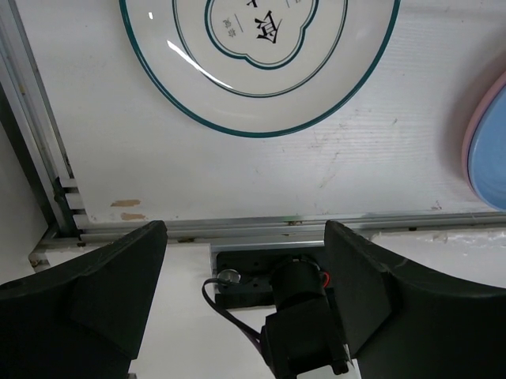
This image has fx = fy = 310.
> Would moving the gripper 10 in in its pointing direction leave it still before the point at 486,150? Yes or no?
No.
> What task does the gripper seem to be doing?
It seems to be getting ready to handle dishes on a white surface.
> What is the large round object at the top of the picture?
A white plate with green rims
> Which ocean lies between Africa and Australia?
The Indian Ocean lies between Africa and Australia.
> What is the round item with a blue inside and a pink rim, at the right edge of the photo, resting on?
It is resting on the white surface.
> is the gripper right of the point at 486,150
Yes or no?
No.
